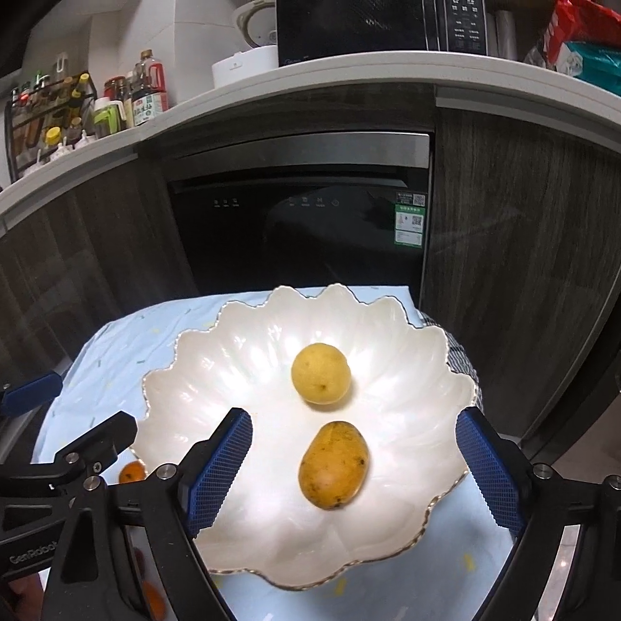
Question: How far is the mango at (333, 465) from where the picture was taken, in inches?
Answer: 7.6 inches

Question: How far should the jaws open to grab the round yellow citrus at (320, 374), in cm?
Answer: 5.3 centimeters

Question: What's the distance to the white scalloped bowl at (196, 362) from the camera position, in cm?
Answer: 27.1 centimeters

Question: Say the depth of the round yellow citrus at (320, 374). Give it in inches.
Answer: 9.6 inches

